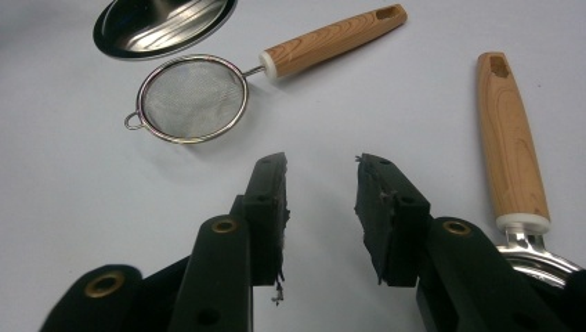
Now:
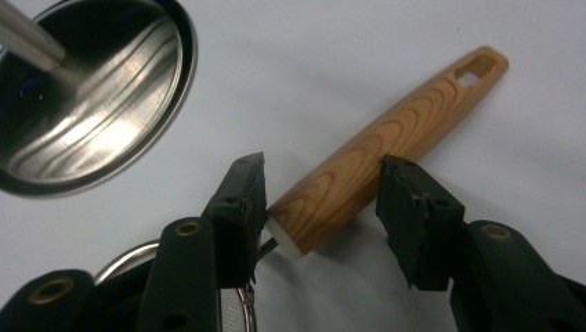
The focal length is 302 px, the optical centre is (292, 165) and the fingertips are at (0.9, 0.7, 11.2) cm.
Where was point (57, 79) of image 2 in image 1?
[155, 2]
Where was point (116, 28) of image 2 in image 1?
out of view
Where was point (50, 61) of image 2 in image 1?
out of view
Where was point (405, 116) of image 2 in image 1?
[344, 24]
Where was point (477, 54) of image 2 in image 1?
[392, 6]
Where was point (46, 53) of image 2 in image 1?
out of view
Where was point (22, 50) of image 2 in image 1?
out of view
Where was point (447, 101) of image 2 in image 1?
[367, 23]
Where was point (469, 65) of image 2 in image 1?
[385, 11]
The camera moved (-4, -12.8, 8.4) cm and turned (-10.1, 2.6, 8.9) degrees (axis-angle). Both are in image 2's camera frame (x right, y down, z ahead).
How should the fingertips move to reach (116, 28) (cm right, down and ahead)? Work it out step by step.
Same point in image 1: out of view, so can't triangulate
Depth by eye: about 18.1 cm
Right of the camera: about -10.7 cm
Down from the camera: about -8.3 cm
Offset = (right, down, depth) - fingertips = (-10.7, -8.3, 18.1) - (0.9, 0.7, 11.2) = (-11.6, -9.0, 6.9) cm
If I closed now, would that point be between the fingertips? no
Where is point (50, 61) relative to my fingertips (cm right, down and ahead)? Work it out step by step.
Same point in image 1: out of view, so can't triangulate
Depth by eye: about 15.8 cm
Right of the camera: about -12.8 cm
Down from the camera: about -5.5 cm
Offset = (right, down, depth) - fingertips = (-12.8, -5.5, 15.8) - (0.9, 0.7, 11.2) = (-13.7, -6.2, 4.6) cm
If I closed now, would that point be between the fingertips? no
